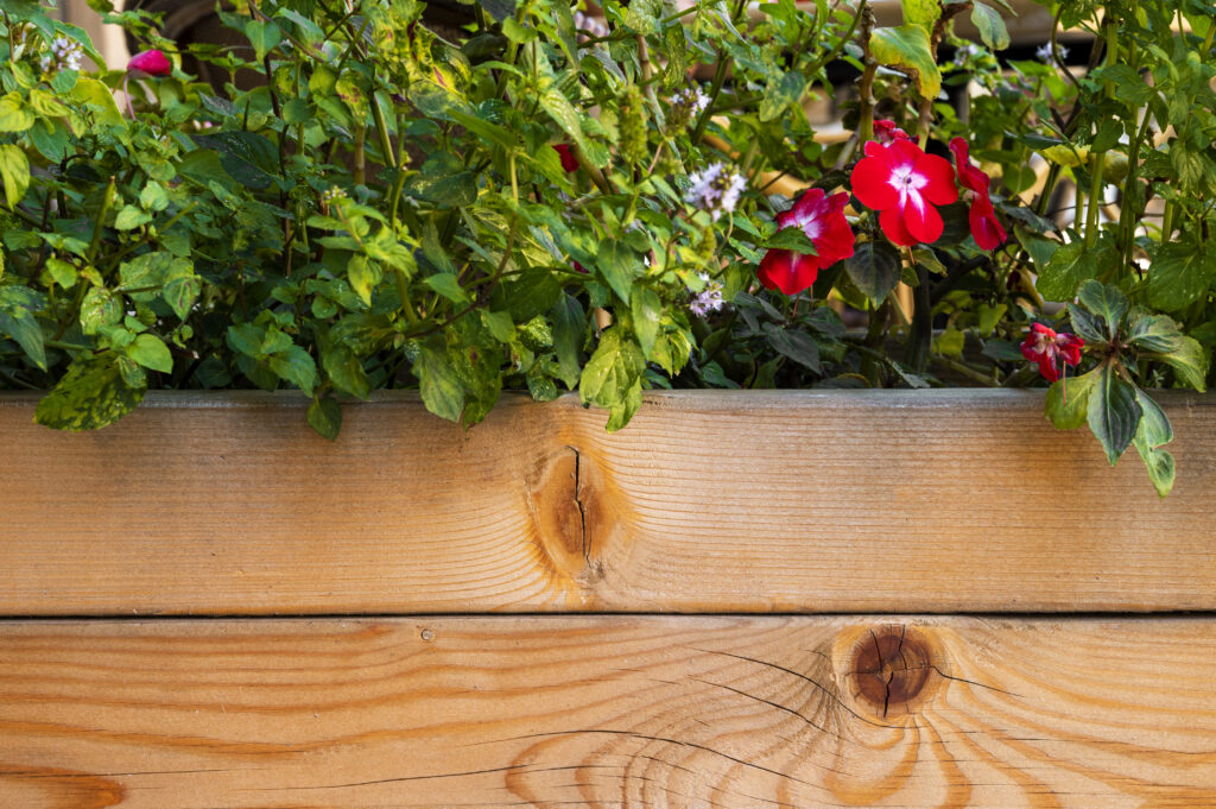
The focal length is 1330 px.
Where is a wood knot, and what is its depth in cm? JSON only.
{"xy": [569, 513], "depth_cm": 52.9}
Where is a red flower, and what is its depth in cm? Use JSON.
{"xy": [977, 200], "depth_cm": 57.8}
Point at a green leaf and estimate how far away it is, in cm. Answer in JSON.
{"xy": [88, 396], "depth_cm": 49.5}
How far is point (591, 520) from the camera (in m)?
0.529
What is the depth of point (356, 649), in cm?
52.8
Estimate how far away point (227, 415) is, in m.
0.520
